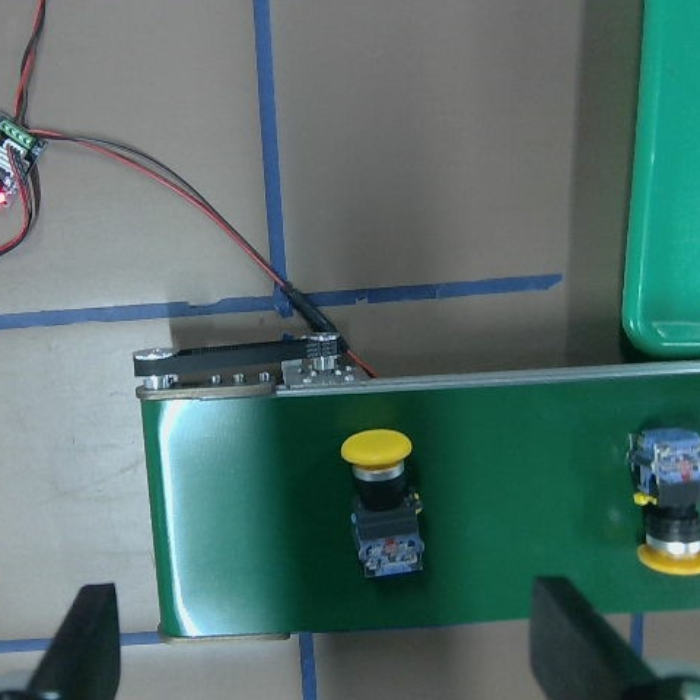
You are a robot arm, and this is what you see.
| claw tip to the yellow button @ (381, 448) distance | 22.5 cm |
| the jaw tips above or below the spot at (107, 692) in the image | above |
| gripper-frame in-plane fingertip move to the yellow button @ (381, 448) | right by 5.0 cm / down by 2.1 cm |
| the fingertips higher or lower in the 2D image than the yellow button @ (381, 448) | lower |
